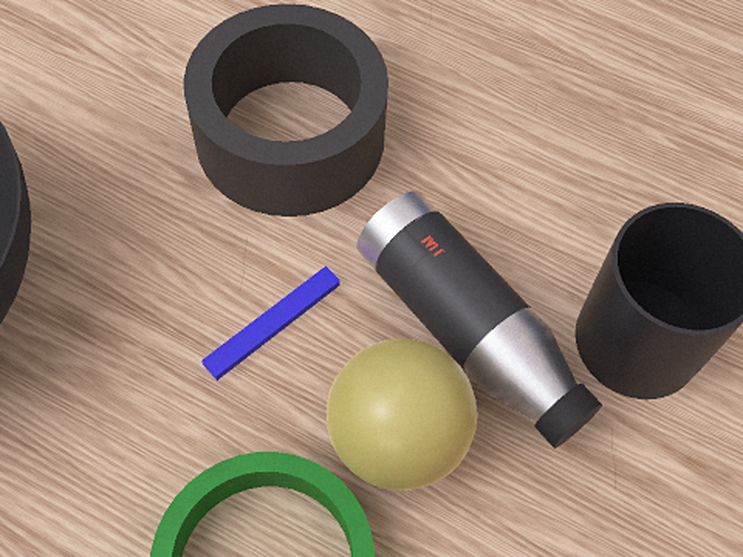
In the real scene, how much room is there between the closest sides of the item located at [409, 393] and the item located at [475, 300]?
9 millimeters
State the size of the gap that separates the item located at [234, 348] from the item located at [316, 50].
35 millimeters
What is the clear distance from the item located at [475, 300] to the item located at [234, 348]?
17 millimeters
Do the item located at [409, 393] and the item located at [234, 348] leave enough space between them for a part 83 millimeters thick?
no
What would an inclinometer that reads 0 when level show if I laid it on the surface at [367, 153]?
90 degrees
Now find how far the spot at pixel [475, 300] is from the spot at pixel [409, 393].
68 millimeters
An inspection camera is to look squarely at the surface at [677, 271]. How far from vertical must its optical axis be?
89 degrees
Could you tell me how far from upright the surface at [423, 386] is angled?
78 degrees
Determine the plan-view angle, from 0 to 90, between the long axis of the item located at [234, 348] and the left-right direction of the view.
42 degrees
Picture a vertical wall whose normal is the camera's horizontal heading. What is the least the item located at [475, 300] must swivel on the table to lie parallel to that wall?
51 degrees
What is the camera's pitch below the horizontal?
62 degrees
